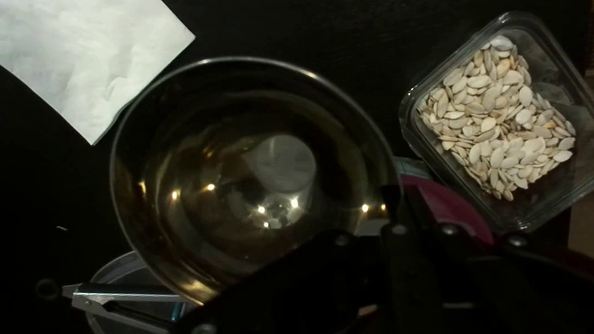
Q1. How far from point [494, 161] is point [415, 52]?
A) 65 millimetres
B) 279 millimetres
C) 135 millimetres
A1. C

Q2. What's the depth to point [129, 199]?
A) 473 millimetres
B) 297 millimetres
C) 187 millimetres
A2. C

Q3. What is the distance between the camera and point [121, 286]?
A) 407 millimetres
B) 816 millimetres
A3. A

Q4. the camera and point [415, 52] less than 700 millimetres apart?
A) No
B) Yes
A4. B

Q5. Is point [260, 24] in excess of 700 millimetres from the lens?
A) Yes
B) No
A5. B

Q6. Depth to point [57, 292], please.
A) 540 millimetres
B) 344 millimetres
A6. A

